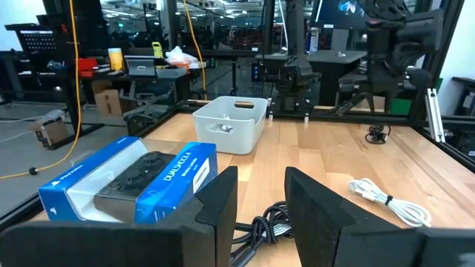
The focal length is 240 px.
quick check: the blue-and-black box near [133, 182] left or right of the tool tip
Reply in plain English. Answer: Easy: left.
Looking at the image, how far left or right of the fingertips is the grey bin near [231, 122]? In centimeters, please. Reply in plain English. Answer: Something like 2.9 centimetres left.
what move, relative to the hand itself, reaches the white coil near [392, 202]
In centimeters, please. Reply in plain English. Answer: It needs 22.0 centimetres right, 16.3 centimetres down and 20.8 centimetres forward.
Along the approach axis, how far is the grey bin near [231, 122] ahead of the jaws? In centimeters, please. Reply in plain English. Answer: The grey bin near [231, 122] is 38.0 centimetres ahead.
How big a vertical shift, in the gripper's frame, aims the gripper at the blue-and-black box near [133, 182]? In centimeters, please. Reply in plain English. Answer: 11.9 centimetres down in the wrist view.
Estimate how much forward motion is left before the fingertips come level with the blue-and-black box near [133, 182]. In centimeters, please. Reply in plain English. Answer: About 19.4 centimetres, forward only.
